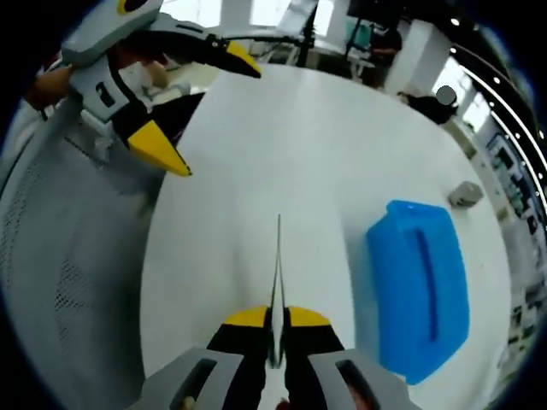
Determine whether the white table at (255,154) or the tweezers at (279,256) is closer to the camera.
tweezers

Distance of the blue container at (419,285) from the lens, in centimeters? Leave out the unit.
15.8

What's the z-distance of the spot at (171,323) from the camera, in centimeters? Leave out the unit.
11.7

Tell me the distance from the viewpoint to the spot at (224,224). (in centimeters) Leave out the unit.
16.6

How far are the white table at (255,154) and the tweezers at (279,256) from each other, in centimeters? Leave out the unit.
12.9

depth from camera for the spot at (411,289)
(in centimeters) Leave out the unit.
10.4

What's the as-the-crow-flies distance from the blue container at (419,285) to the spot at (147,340), in centimeters? Leave out the unit.
29.3

